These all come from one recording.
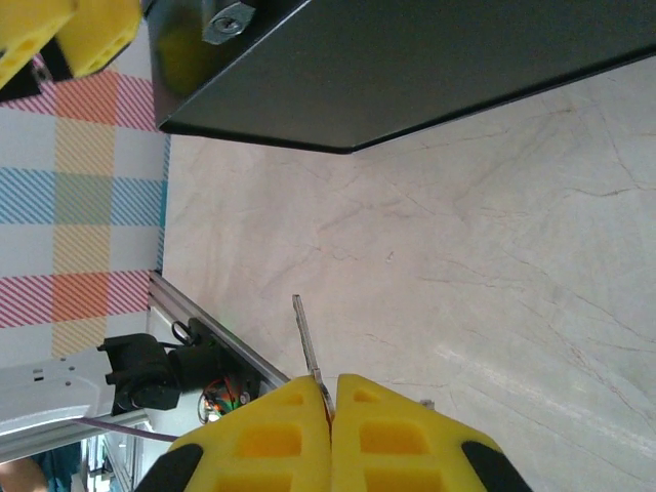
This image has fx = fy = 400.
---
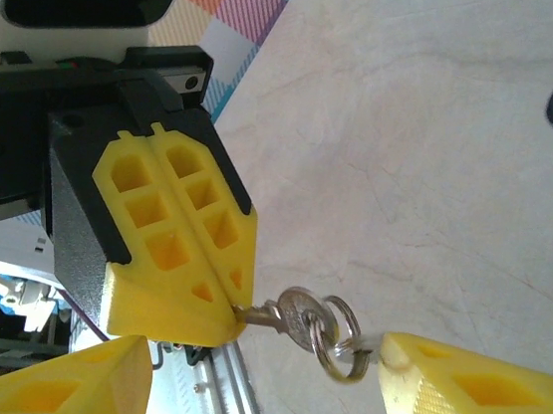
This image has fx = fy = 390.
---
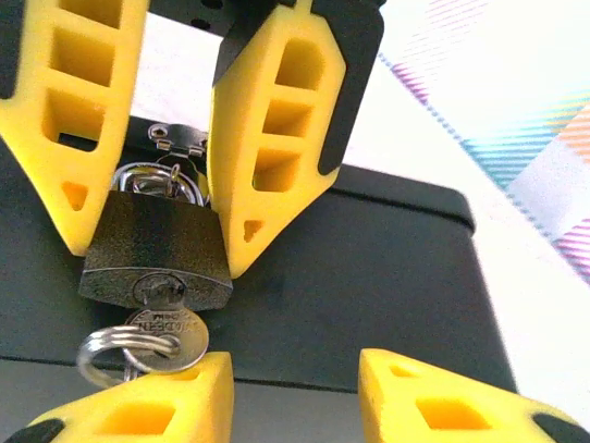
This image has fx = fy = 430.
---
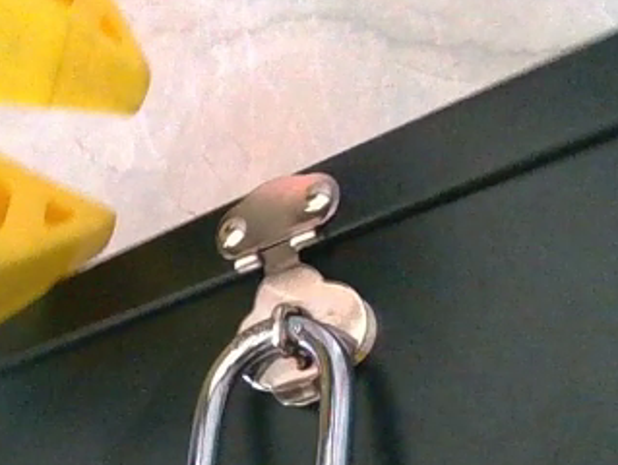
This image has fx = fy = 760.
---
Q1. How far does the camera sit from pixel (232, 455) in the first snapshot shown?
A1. Its depth is about 6.2 cm.

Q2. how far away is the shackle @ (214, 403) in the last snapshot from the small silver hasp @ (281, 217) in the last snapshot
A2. That's roughly 3.3 cm.

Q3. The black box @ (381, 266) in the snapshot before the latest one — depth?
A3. Roughly 14.2 cm from the viewpoint.

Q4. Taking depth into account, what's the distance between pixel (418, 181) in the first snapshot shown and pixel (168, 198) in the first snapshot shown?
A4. Looks like 52.7 cm.

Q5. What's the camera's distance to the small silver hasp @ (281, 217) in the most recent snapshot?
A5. I'd estimate 12.5 cm.

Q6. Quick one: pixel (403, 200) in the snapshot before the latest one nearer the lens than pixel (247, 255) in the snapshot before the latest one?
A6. No

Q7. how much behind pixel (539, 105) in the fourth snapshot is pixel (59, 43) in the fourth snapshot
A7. Pixel (59, 43) in the fourth snapshot sits 4.1 cm further back.

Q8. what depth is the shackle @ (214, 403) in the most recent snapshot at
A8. Looks like 10.9 cm.

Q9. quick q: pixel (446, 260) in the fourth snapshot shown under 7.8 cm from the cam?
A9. No

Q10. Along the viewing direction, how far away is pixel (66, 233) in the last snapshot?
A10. Depth: 13.3 cm.

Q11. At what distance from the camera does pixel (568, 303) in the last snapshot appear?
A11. The camera is 10.3 cm from pixel (568, 303) in the last snapshot.

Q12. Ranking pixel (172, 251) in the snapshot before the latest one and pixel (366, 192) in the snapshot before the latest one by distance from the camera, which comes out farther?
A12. That's pixel (366, 192) in the snapshot before the latest one.

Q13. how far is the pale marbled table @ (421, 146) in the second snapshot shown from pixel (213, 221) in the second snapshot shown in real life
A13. Just about 26.0 cm.

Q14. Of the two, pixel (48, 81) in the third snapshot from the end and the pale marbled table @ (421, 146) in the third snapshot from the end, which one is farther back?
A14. The pale marbled table @ (421, 146) in the third snapshot from the end is the more distant one.

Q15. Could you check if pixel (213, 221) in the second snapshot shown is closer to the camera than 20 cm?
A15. Yes

